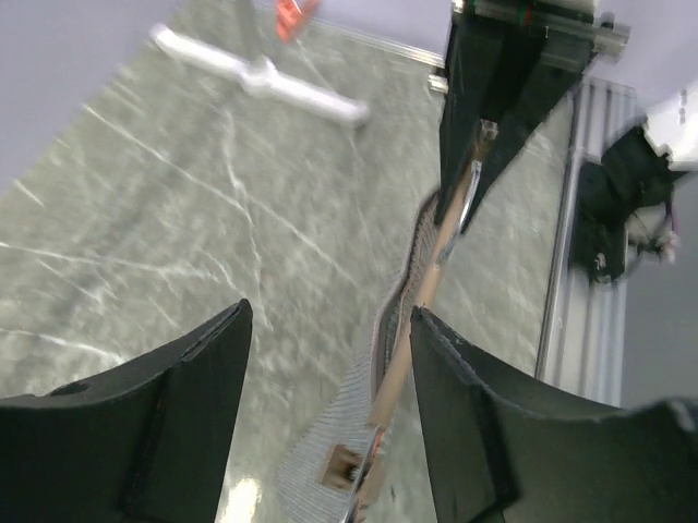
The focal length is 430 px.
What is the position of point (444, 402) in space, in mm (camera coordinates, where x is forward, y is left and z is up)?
(99, -23, -32)

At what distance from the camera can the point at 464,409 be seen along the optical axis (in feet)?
0.270

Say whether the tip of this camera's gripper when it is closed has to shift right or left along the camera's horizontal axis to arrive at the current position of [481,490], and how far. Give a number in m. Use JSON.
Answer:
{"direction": "right", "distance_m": 0.029}

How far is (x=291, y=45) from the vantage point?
2.382 feet

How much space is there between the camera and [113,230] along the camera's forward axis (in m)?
0.536

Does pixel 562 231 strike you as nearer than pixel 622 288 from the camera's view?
No

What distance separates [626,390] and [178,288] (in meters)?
0.536

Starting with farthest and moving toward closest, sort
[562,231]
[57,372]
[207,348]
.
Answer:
[562,231], [57,372], [207,348]

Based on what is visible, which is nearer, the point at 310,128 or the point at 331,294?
the point at 331,294

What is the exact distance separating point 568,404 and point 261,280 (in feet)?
1.553

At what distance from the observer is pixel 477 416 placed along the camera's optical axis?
0.074 m

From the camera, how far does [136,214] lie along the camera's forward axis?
1.803ft

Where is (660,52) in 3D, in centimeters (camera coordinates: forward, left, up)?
(66.3, -49.1, 33.2)

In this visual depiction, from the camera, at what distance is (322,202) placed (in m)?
0.580

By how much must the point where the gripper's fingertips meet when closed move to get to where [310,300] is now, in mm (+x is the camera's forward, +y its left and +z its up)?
(363, 39, -25)

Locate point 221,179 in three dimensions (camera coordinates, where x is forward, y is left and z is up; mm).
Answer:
(585, 172, 117)

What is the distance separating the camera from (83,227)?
535mm

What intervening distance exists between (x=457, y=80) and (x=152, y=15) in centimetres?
69.2

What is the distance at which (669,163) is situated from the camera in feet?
1.478

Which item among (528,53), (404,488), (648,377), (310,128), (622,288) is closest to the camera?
(528,53)

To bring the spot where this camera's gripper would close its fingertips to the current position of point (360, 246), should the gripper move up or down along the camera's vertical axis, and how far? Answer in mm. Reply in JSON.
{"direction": "up", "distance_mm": 40}

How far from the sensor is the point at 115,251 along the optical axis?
0.523 m

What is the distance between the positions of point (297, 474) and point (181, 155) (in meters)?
0.444

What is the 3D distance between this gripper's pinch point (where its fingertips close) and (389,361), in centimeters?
9.4

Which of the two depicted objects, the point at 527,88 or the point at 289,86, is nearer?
the point at 527,88

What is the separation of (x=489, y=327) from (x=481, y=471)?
46.6cm

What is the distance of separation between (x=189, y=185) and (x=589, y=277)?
0.545 meters
